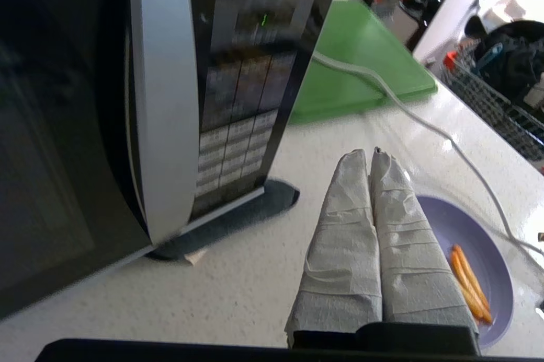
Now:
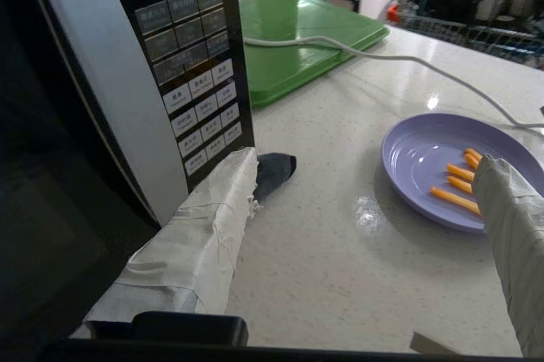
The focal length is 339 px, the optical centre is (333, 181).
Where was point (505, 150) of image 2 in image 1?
[489, 260]
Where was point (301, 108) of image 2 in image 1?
[325, 139]
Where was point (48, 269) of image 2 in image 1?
[35, 256]
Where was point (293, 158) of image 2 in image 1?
[297, 193]
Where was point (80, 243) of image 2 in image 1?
[73, 239]
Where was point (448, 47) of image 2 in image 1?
[483, 128]
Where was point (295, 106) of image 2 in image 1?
[320, 135]
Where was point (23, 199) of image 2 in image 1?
[38, 202]
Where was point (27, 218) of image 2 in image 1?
[35, 216]
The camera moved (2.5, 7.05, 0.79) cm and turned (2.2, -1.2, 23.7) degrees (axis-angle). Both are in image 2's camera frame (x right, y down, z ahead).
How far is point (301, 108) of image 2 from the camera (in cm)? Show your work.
Same point in image 1: (325, 139)
Lens distortion: small
With the camera's turn undone = (325, 139) rotated by (-2.2, 1.2, -23.7) degrees = (318, 157)
Parallax in y = 157 − 108 = 49 px
Pixels from centre = 157 − 181 = -24 px
Depth = (focal length × move down − pixels from centre × move ahead) ÷ parallax = (339 × 7.05 − (-24) × 0.79) ÷ 49 = (2389.95 − (-18.96)) ÷ 49 = 2408.91 ÷ 49 = 49.2 cm
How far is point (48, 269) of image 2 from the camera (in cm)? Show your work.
Same point in image 1: (35, 256)
Lens distortion: small
With the camera's turn undone = (35, 256) rotated by (-2.2, 1.2, -23.7) degrees = (100, 381)
Parallax in y = 381 − 269 = 112 px
Pixels from centre = 381 − 181 = 200 px
Depth = (focal length × move down − pixels from centre × move ahead) ÷ parallax = (339 × 7.05 − 200 × 0.79) ÷ 112 = (2389.95 − 158) ÷ 112 = 2231.95 ÷ 112 = 19.9 cm
